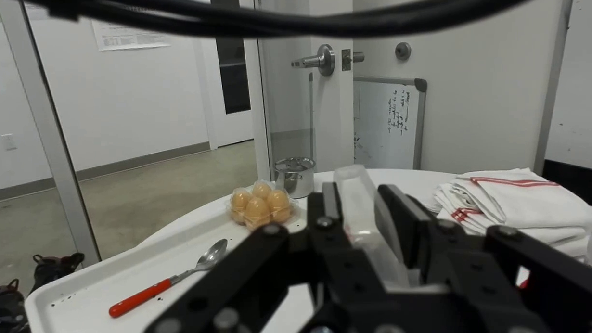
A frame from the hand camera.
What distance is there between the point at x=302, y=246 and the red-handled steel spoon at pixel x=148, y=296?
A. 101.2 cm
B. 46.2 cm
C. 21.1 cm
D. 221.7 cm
B.
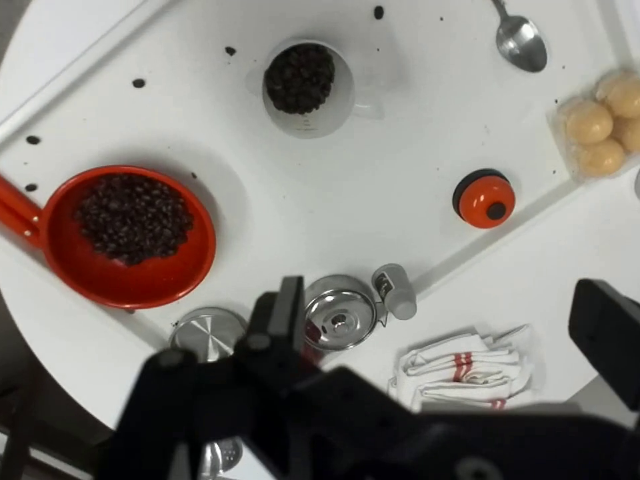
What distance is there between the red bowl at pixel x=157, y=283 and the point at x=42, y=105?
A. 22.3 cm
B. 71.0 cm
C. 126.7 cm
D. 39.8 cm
A.
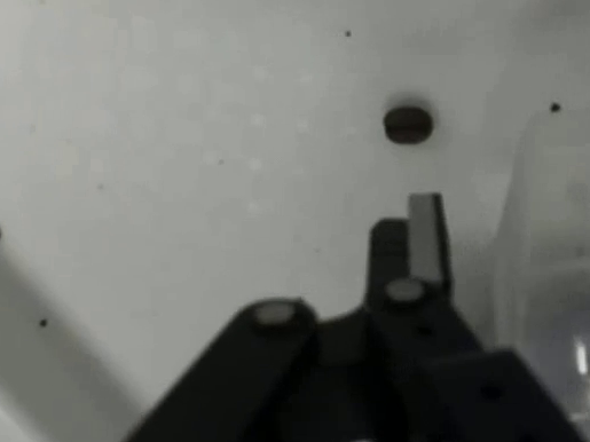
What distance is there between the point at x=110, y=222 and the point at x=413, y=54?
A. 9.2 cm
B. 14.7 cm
A.
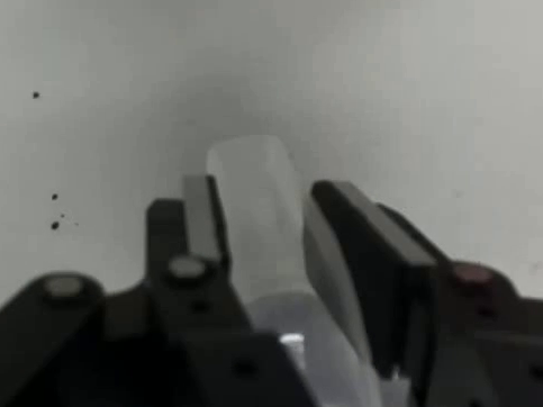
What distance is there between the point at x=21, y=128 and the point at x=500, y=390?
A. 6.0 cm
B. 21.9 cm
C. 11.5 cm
B.
